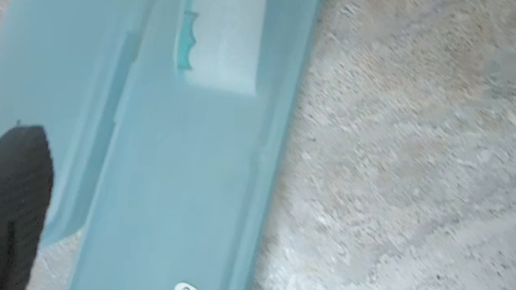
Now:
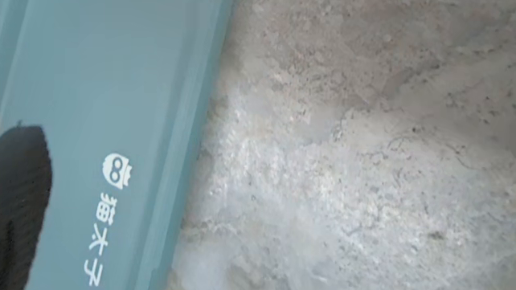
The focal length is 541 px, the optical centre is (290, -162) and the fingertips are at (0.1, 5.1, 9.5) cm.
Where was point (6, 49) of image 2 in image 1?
[90, 176]
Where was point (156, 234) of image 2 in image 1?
out of view
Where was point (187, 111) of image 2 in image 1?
[248, 246]
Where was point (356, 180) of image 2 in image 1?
out of view
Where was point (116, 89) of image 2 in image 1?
[185, 222]
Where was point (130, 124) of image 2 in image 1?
[196, 255]
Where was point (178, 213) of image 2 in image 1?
out of view
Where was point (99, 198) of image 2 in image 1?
out of view
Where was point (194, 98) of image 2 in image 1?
[253, 234]
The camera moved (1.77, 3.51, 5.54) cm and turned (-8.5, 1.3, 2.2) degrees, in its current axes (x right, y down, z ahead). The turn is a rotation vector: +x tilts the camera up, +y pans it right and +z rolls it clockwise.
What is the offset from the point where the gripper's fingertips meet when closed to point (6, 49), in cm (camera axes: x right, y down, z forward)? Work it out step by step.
In image 1: (90, 176)
Lens distortion: small
With the camera's turn undone = (90, 176) rotated by (8.5, -1.3, -2.2) degrees = (103, 82)
Parallax in x = 103 - 6 = 97 px
Pixels from centre = 103 - 290 = -187 px
Depth = (focal length * move right - pixels from centre * move ahead) / parallax = (541 * 1.77 - (-187) * 5.54) / 97 = (957.57 - (-1035.98)) / 97 = 1993.55 / 97 = 20.6 cm
Right of the camera: about -10.8 cm
Down from the camera: about 7.5 cm
From the fingertips = (right, down, depth) - fingertips = (-10.8, 7.5, 20.6) - (0.1, 5.1, 9.5) = (-10.9, 2.4, 11.1) cm
If I closed now, would that point be between the fingertips? no
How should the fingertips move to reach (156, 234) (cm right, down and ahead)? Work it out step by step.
In image 1: out of view, so can't triangulate
Depth: about 17.8 cm
Right of the camera: about -4.4 cm
Down from the camera: about 12.2 cm
From the fingertips = (right, down, depth) - fingertips = (-4.4, 12.2, 17.8) - (0.1, 5.1, 9.5) = (-4.5, 7.1, 8.3) cm
If I closed now, would that point be between the fingertips? no
